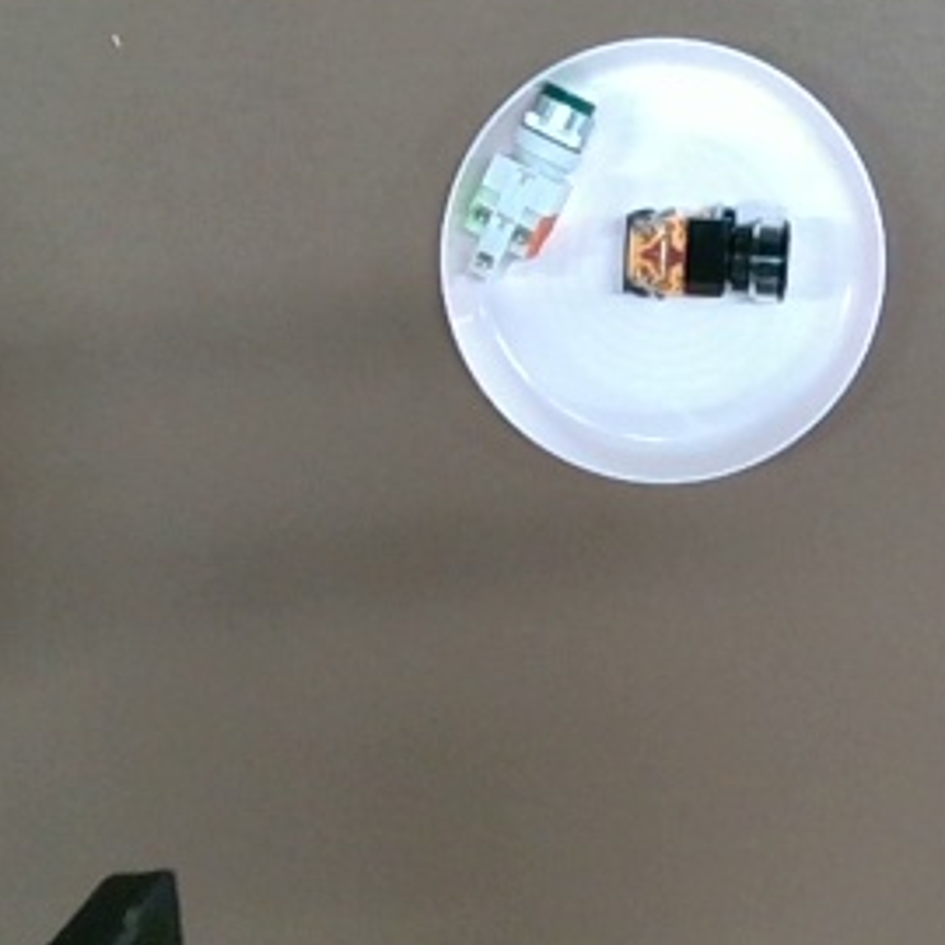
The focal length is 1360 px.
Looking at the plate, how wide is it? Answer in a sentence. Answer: For the plate, the width is 18.4 cm.
